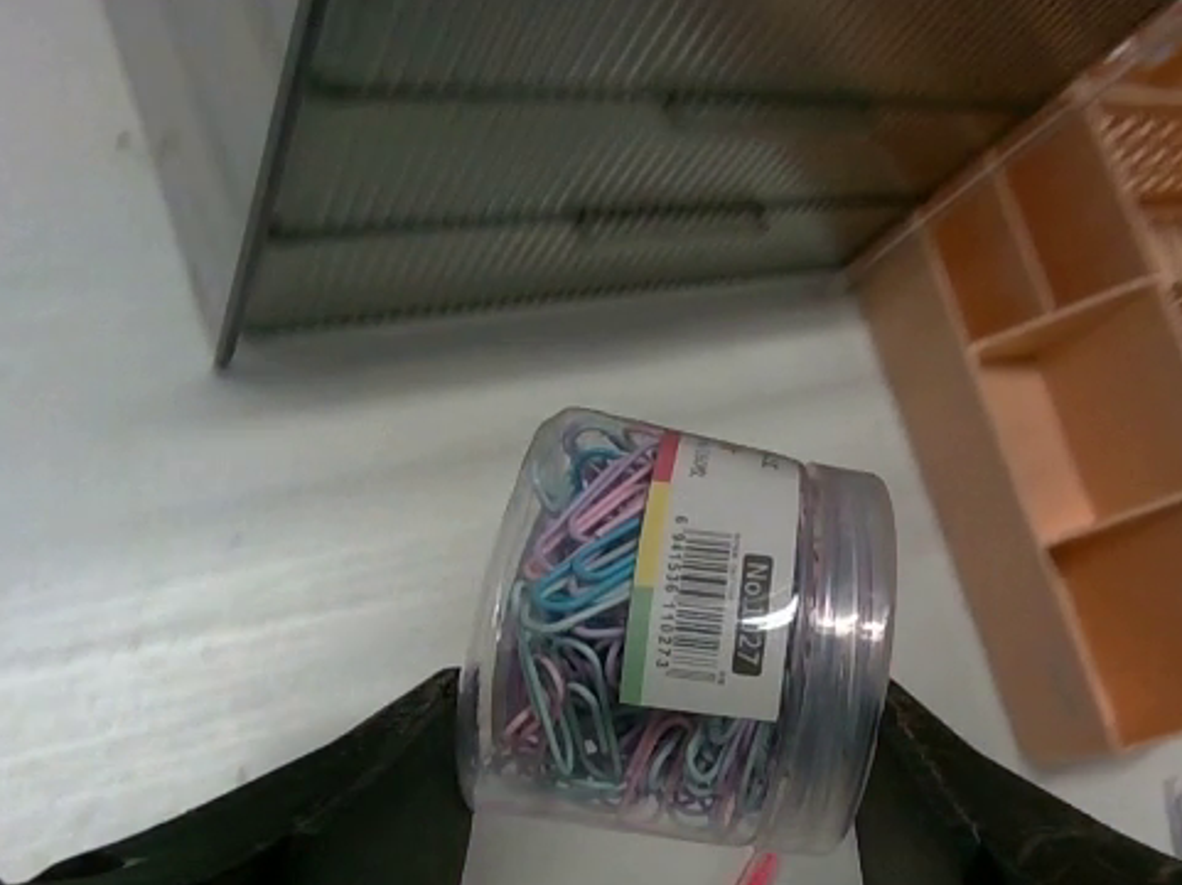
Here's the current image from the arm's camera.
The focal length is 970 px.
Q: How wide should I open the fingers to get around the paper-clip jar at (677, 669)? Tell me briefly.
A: The width across the paper-clip jar at (677, 669) works out to 54 mm.
